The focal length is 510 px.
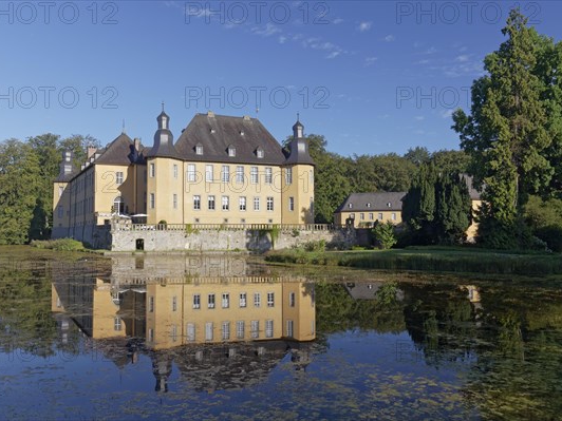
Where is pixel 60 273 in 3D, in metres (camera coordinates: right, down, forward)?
(-9.45, 2.72, 22.06)

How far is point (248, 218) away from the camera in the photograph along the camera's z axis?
163ft

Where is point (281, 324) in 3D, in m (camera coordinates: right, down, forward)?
(0.01, 2.35, 10.52)

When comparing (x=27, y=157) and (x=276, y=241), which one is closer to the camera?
(x=276, y=241)

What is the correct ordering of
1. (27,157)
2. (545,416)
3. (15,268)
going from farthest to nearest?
(27,157) > (15,268) > (545,416)

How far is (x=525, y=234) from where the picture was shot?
28.3 m

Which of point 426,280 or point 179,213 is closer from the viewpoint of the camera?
point 426,280

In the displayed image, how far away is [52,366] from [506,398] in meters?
6.06

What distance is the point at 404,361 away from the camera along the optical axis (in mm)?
7673

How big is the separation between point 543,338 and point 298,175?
40.0 metres

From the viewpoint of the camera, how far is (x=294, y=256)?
29.3m

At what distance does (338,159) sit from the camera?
257 ft

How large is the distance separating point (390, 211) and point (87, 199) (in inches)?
1473

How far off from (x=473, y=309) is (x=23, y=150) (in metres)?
71.1

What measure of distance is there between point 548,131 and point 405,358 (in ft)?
84.7

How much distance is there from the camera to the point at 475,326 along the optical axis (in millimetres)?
10404

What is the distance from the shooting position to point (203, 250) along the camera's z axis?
42.3 meters

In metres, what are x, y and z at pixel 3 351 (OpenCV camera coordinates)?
(-4.38, 2.24, 8.13)

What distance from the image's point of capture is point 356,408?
5.65m

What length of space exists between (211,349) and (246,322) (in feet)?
7.99

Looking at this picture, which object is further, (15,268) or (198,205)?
(198,205)

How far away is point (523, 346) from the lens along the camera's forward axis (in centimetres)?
859

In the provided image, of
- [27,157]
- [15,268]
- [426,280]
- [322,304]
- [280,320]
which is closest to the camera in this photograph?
[280,320]
